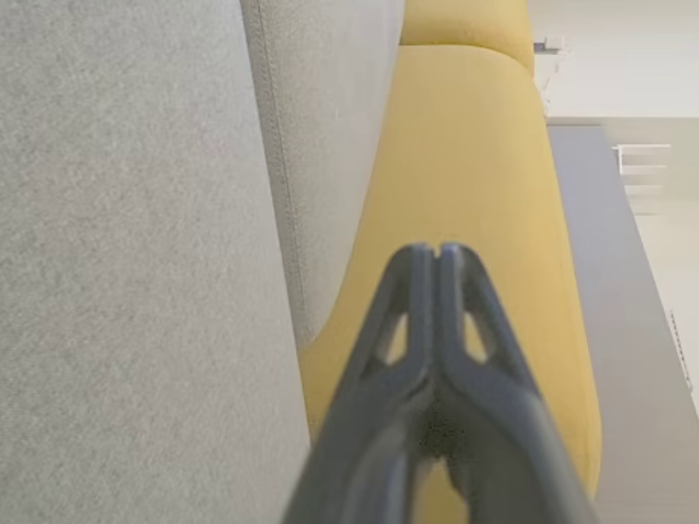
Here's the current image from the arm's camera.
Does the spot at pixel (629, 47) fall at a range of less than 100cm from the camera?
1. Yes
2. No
2. No
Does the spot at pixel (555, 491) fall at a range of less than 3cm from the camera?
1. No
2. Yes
1. No
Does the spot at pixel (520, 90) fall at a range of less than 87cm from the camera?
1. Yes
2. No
2. No
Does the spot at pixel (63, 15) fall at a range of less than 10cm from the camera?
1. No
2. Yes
1. No
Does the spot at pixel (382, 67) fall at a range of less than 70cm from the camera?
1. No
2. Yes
1. No
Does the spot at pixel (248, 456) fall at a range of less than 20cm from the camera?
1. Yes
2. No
2. No
